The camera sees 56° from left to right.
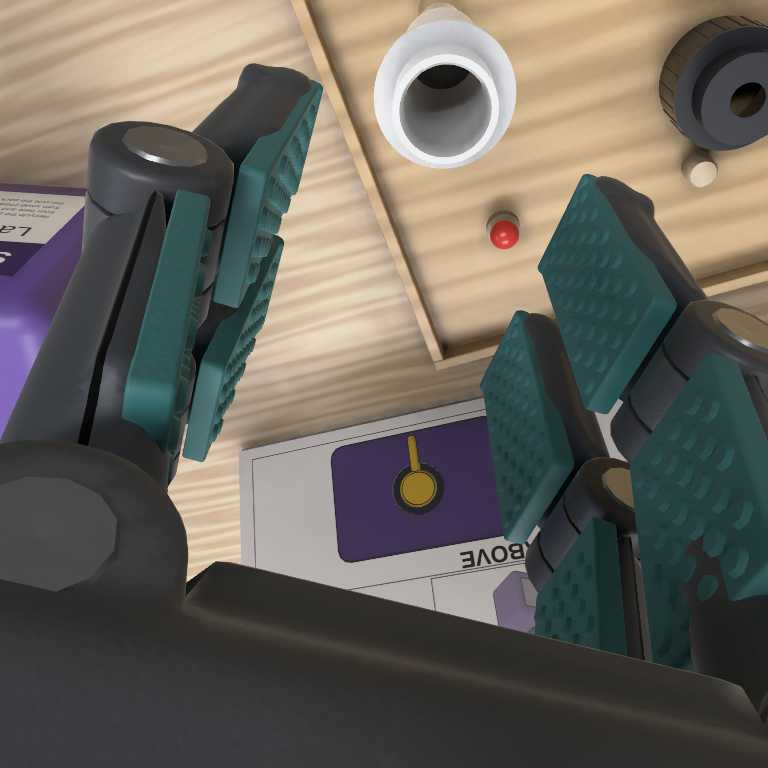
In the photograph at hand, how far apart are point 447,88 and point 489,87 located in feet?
0.221

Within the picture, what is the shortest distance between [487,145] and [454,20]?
0.104 feet

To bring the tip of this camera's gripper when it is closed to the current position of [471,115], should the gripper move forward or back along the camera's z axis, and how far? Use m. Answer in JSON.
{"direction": "forward", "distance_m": 0.071}

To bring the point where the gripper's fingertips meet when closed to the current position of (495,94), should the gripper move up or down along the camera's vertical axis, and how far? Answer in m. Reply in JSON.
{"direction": "up", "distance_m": 0.054}

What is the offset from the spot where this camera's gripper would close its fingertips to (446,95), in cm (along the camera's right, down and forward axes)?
(1.5, -7.5, 10.1)

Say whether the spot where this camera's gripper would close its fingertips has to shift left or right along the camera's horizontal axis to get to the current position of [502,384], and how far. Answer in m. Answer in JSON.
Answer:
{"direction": "right", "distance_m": 0.019}

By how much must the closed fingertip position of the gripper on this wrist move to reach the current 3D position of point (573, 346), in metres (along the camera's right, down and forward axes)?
(0.025, 0.010, -0.014)

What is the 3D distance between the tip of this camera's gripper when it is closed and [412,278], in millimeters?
236

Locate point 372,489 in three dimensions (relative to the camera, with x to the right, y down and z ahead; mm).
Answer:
(-7, 60, 412)

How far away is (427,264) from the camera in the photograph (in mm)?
366

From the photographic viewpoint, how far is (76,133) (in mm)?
343

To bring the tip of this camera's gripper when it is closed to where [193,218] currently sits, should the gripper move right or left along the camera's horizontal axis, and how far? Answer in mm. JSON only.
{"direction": "left", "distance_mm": 24}

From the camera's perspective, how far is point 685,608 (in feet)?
0.225

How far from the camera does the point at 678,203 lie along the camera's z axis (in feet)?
1.119

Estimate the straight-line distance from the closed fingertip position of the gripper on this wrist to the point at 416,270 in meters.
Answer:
0.244

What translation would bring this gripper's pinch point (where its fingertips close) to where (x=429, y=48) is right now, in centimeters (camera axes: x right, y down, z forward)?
(0.7, -6.7, 5.1)

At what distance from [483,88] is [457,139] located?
0.016 metres

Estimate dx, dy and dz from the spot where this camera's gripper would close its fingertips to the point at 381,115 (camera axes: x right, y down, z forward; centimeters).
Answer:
(-0.5, -5.5, 6.2)

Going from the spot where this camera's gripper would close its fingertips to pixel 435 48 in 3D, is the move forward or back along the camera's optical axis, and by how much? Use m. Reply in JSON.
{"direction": "forward", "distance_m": 0.049}

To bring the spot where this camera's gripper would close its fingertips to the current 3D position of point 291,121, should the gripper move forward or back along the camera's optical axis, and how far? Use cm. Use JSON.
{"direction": "back", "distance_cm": 2.4}
